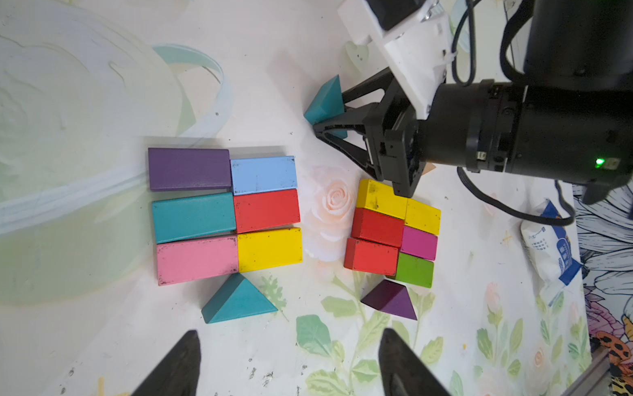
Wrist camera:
Measured from the camera, the farther of the spot at pixel [506, 219] and the spot at pixel [616, 313] is the spot at pixel [616, 313].
The photo places the spot at pixel [55, 108] at a depth of 173 mm.
The spot at pixel [166, 163] is at a depth of 195 mm.
The distance between the lens and the spot at pixel [445, 352] is 373 mm.
The photo places the spot at pixel [436, 221] at a depth of 353 mm.
Relative to the camera, the spot at pixel [508, 230] sits at a depth of 468 mm.
The real-world distance between the spot at pixel [55, 108] and the spot at pixel [616, 313] is approximately 975 mm.
